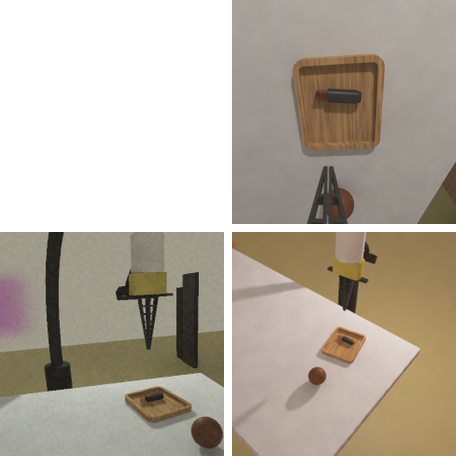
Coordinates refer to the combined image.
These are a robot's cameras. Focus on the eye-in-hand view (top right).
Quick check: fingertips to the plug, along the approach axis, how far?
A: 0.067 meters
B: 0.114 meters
B
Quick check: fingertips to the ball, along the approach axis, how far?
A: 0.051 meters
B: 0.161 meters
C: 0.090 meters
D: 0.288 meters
C
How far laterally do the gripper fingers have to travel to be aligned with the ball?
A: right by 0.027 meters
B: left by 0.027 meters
A
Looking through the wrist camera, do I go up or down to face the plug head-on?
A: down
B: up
B
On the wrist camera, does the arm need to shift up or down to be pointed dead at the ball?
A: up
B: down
B
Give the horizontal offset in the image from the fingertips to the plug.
Right by 0.012 meters
